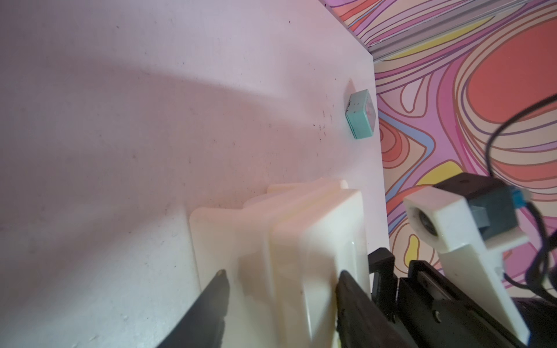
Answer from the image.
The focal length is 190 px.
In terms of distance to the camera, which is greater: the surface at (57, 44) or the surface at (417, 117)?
Between the surface at (417, 117) and the surface at (57, 44), the one that lies farther from the camera is the surface at (417, 117).
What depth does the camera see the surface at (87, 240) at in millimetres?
Along the camera's viewing axis, the surface at (87, 240) is 93 mm out.
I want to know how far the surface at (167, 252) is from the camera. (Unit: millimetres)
From the viewpoint of this photo, the surface at (167, 252) is 118 mm away.
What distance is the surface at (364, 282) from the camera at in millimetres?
Along the camera's viewing axis, the surface at (364, 282) is 125 mm out.
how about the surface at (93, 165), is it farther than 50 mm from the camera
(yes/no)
yes
